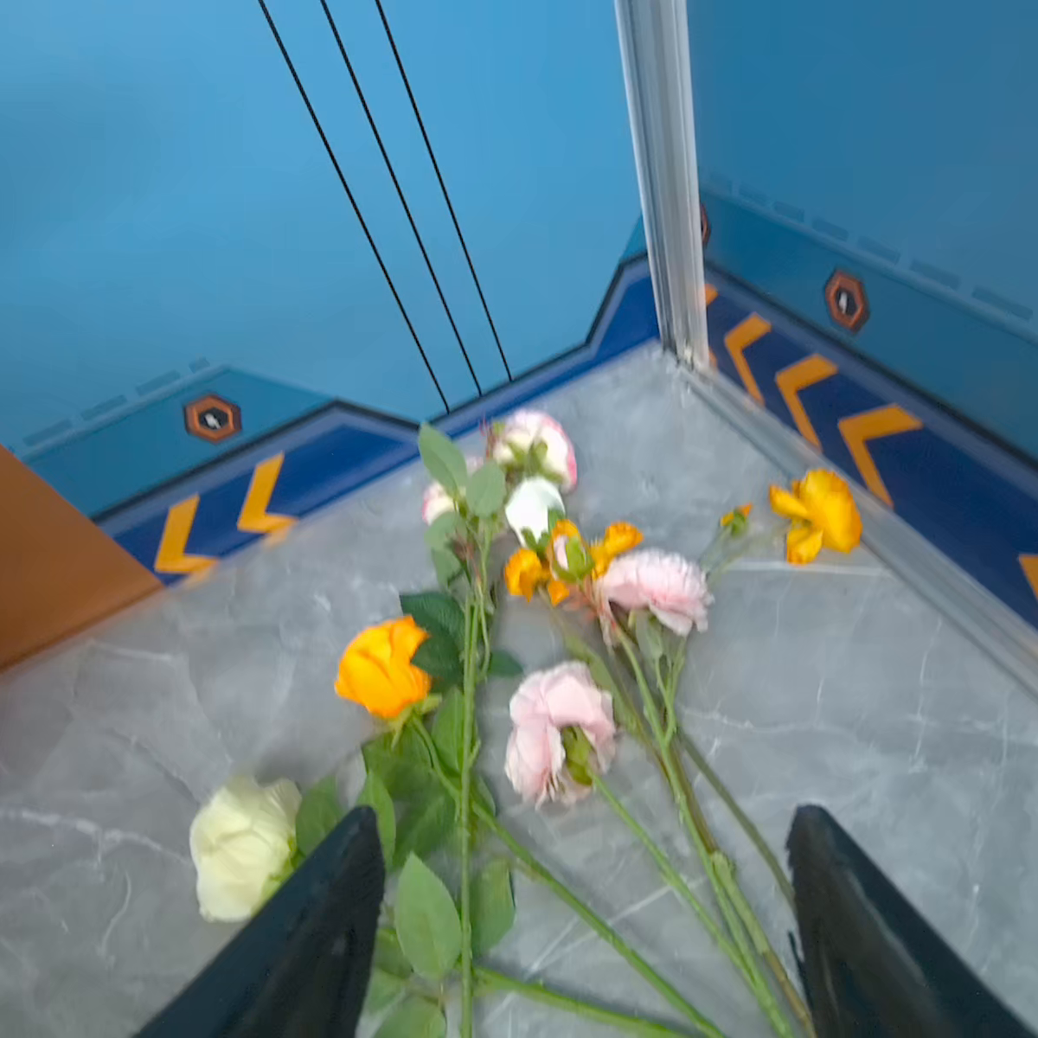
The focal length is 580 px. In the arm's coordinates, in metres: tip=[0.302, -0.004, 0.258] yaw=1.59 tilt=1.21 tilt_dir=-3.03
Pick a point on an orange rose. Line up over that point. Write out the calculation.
Orange rose: pixel (381, 679)
Where the gripper would land: (702, 986)
Error right in the image ≈ -0.182 m
Error up in the image ≈ 0.151 m
Image right, in the arm's axes = (cos(yaw), sin(yaw)) = (cos(1.59), sin(1.59)) = (-0.019, 1.000)
Image up, in the arm's axes = (-sin(yaw), cos(yaw)) = (-1.000, -0.019)
Move = error right × image right + error up × image up = -0.182 × (-0.019, 1.000) + 0.151 × (-1.000, -0.019) = (-0.148, -0.185) m
New position = tip + move = (0.302, -0.004) + (-0.148, -0.185) = (0.154, -0.189) m
Distance to move = √((-0.148)² + (-0.185)²) = 0.237 m
Lined up before the move (within 0.02 m)? 0.237 ≥ 0.02, so no
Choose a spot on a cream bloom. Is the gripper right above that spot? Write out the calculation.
Cream bloom: pixel (243, 823)
Where the gripper would land: (702, 986)
Error right in the image ≈ -0.243 m
Error up in the image ≈ 0.071 m
Image right, in the arm's axes = (cos(yaw), sin(yaw)) = (cos(1.59), sin(1.59)) = (-0.019, 1.000)
Image up, in the arm's axes = (-sin(yaw), cos(yaw)) = (-1.000, -0.019)
Move = error right × image right + error up × image up = -0.243 × (-0.019, 1.000) + 0.071 × (-1.000, -0.019) = (-0.066, -0.244) m
New position = tip + move = (0.302, -0.004) + (-0.066, -0.244) = (0.236, -0.248) m
Distance to move = √((-0.066)² + (-0.244)²) = 0.253 m
Lined up (within 0.02 m)? 0.253 ≥ 0.02, so no
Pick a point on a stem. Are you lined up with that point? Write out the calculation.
Stem: pixel (531, 989)
Where the gripper would land: (702, 986)
Error right in the image ≈ -0.083 m
Error up in the image ≈ 0.001 m
Image right, in the arm's axes = (cos(yaw), sin(yaw)) = (cos(1.59), sin(1.59)) = (-0.019, 1.000)
Image up, in the arm's axes = (-sin(yaw), cos(yaw)) = (-1.000, -0.019)
Move = error right × image right + error up × image up = -0.083 × (-0.019, 1.000) + 0.001 × (-1.000, -0.019) = (0.001, -0.083) m
New position = tip + move = (0.302, -0.004) + (0.001, -0.083) = (0.303, -0.087) m
Distance to move = √(0.001² + (-0.083)²) = 0.083 m
Lined up (within 0.02 m)? 0.083 ≥ 0.02, so no
